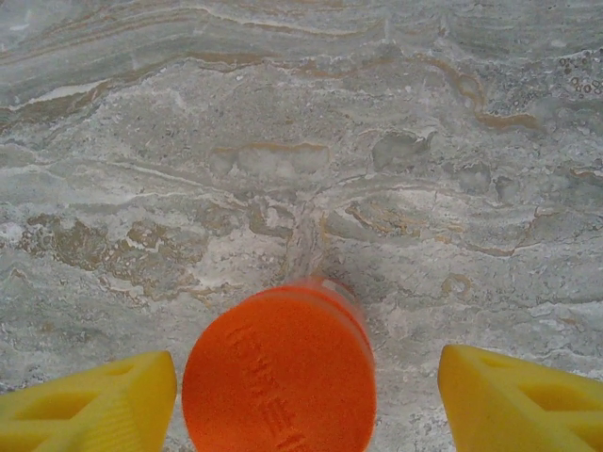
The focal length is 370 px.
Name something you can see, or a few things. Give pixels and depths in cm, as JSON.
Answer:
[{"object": "orange bottle", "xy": [278, 377], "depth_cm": 9.0}]

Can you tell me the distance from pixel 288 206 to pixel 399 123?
7.7 cm

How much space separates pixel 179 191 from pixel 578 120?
22.2cm

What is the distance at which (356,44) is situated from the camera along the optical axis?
0.691 ft

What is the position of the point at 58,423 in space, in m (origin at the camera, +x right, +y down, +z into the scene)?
(-0.041, 0.033, 0.062)

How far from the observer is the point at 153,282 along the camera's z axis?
0.214 metres

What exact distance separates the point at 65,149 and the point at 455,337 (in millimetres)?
255

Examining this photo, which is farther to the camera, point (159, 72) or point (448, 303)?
point (159, 72)

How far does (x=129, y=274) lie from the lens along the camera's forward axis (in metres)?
0.216

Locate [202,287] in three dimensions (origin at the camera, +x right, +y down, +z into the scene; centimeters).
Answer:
(-5.7, 3.5, 21.0)

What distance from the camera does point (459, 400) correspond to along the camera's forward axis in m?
0.085

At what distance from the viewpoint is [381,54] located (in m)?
0.208

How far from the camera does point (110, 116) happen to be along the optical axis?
0.746ft

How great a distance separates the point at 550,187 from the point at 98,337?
26.5 cm

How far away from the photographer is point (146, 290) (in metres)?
0.214

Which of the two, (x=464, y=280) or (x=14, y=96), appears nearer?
(x=464, y=280)

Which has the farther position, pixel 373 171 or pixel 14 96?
pixel 14 96

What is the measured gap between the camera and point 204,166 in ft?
0.709
